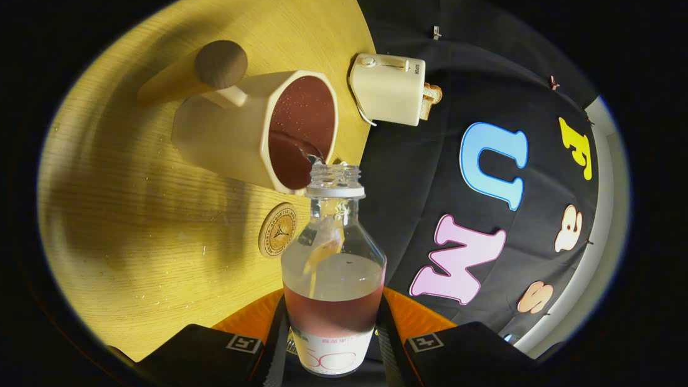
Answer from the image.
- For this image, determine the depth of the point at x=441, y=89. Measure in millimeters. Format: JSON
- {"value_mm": 626}
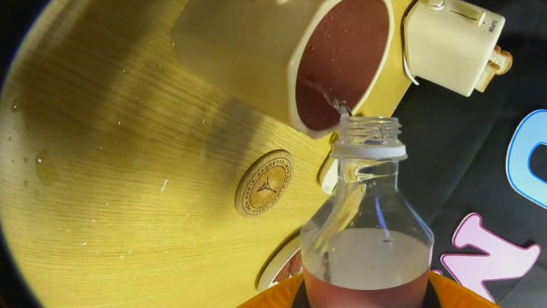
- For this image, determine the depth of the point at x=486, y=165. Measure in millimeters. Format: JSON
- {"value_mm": 482}
